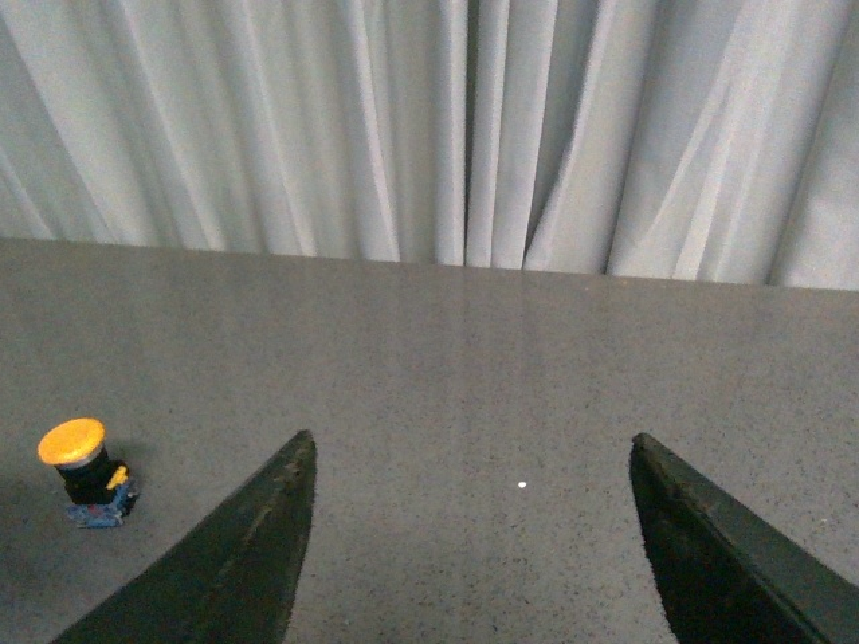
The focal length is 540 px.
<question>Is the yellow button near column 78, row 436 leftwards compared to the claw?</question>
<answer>yes</answer>
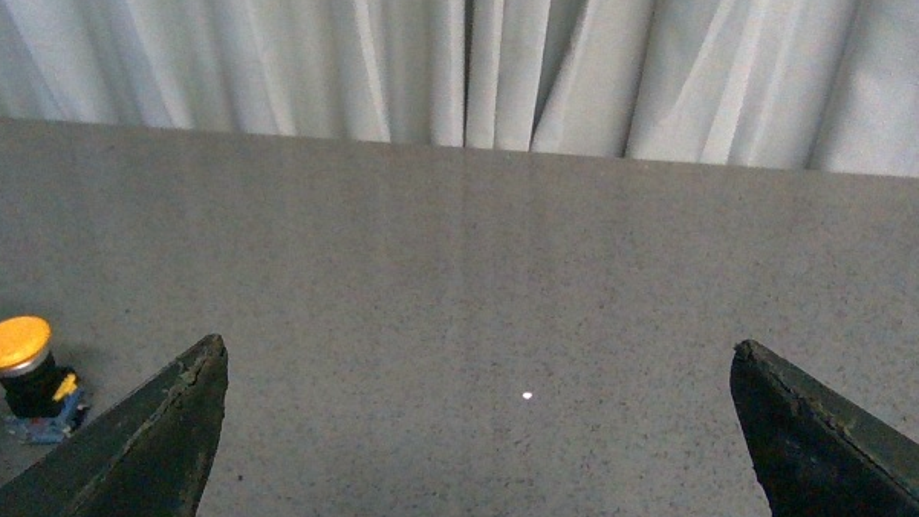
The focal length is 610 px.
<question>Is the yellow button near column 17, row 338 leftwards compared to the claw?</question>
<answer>yes</answer>
